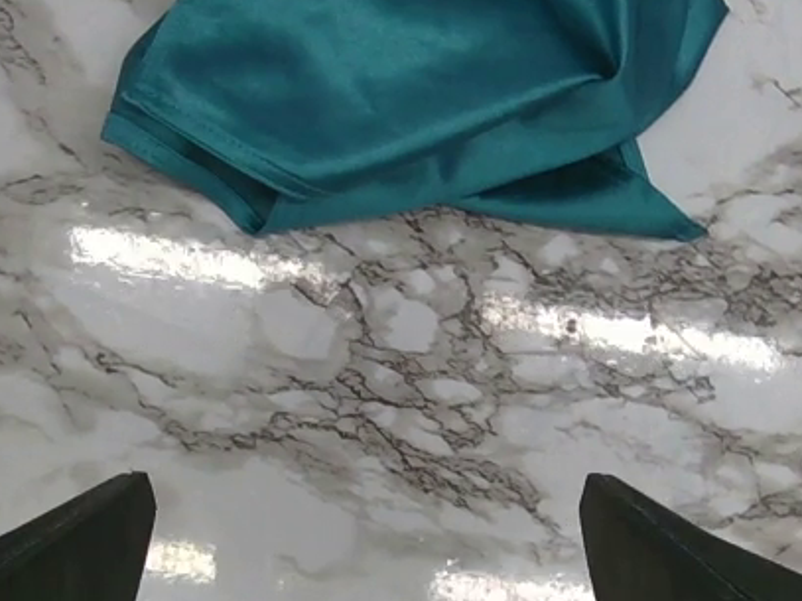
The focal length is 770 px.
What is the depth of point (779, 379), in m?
0.34
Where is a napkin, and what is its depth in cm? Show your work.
Position in the image: (430, 50)
Edges: (124, 68), (695, 76)
Size in pixels = √((695 - 124)² + (76 - 68)²) = 571 px
Physical size ≈ 21.6 cm
Distance = focal length · physical size / size in pixels = 770 · 21.6 / 571 = 29.1 cm
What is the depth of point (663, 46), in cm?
29.5
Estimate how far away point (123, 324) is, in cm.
29.5
